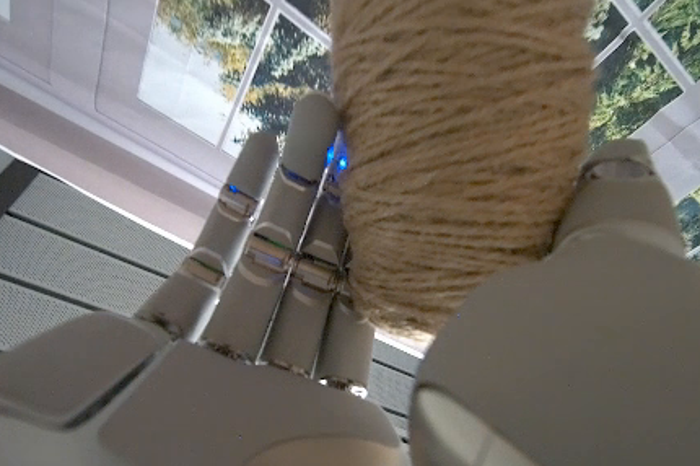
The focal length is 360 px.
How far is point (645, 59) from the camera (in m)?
0.414
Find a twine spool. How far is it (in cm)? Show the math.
Position in the image: (463, 56)
Edges: (350, 153), (583, 153)
Span in pixels = 583 - 350 = 233 px
Actual span ≈ 5.6 cm
Distance = focal length * actual span / span in pixels = 360 * 5.6 / 233 = 8.7 cm
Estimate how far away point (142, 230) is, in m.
1.374
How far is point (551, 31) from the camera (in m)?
0.079
